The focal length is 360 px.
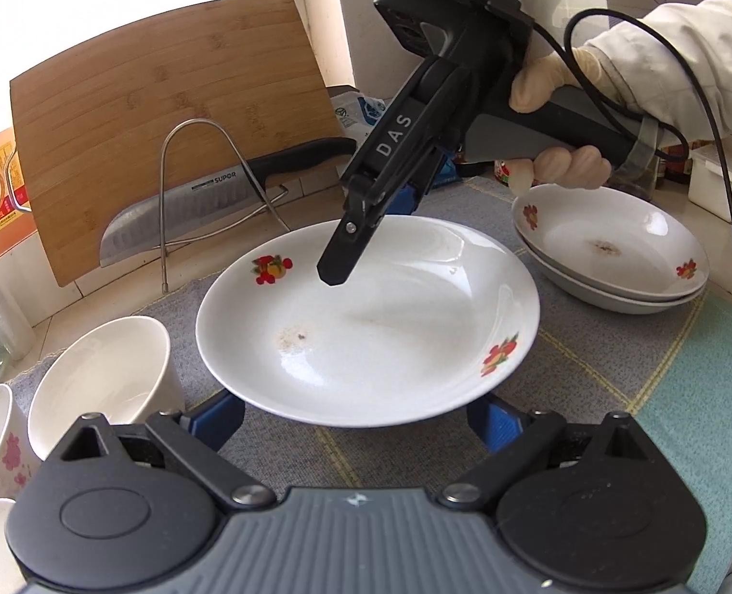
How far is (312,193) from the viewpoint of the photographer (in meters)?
0.474

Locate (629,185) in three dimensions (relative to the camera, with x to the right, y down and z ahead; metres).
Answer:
(0.331, -0.141, 0.345)

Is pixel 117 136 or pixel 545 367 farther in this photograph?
pixel 117 136

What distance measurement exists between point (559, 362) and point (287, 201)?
1.260 ft

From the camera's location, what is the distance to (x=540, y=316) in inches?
8.88

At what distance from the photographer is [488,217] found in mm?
348

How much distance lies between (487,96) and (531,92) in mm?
25

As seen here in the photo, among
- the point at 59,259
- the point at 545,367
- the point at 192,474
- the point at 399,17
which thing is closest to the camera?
the point at 192,474

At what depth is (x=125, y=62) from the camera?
24.9 cm

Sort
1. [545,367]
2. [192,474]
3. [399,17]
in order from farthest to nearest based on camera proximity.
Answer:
[545,367] > [399,17] > [192,474]

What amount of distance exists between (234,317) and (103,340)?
0.112 m

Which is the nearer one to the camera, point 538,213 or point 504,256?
point 504,256

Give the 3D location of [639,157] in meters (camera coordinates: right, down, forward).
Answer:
(0.159, -0.082, 0.152)

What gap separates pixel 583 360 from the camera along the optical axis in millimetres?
190

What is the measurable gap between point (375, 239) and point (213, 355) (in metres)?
0.129

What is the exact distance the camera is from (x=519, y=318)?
0.146m

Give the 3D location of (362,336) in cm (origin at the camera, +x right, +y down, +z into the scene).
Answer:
(-0.2, 2.0, 17.8)

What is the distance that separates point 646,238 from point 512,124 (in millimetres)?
209

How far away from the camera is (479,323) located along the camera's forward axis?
0.167 metres

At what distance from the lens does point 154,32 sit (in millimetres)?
255

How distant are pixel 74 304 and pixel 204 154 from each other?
0.841 ft

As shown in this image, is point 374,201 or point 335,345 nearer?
point 374,201

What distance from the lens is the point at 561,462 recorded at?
0.271ft
